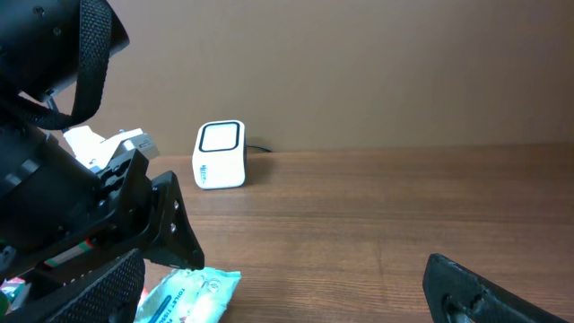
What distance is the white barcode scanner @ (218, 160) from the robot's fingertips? It measures 42.1 cm.
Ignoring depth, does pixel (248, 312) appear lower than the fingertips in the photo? Yes.
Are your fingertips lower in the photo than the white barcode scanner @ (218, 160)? Yes.
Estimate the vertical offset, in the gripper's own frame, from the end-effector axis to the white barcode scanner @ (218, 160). You'd move 13.5 cm down.
